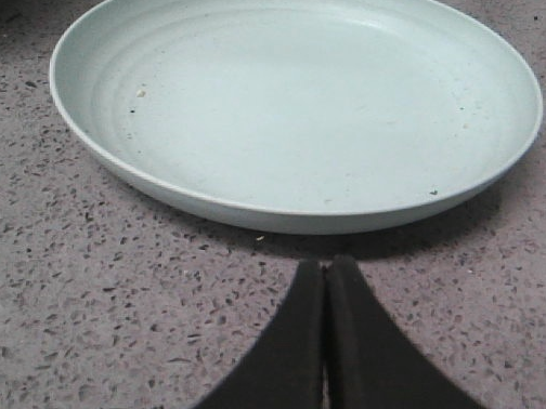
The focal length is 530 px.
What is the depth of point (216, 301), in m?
0.160
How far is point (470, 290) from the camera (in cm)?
17.3
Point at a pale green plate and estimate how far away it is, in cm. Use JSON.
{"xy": [295, 91], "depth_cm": 25.3}
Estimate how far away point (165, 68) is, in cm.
25.5
